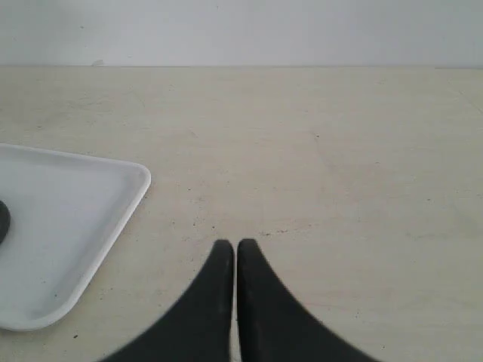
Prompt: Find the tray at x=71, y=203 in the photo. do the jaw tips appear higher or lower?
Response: In the photo, the jaw tips appear lower than the tray at x=71, y=203.

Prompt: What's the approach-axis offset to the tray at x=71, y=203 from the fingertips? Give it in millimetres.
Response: 238 mm more.

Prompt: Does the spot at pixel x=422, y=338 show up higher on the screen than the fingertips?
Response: No.

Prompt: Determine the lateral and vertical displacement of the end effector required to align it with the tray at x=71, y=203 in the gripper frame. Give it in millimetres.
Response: The gripper should go 166 mm left and 95 mm down.

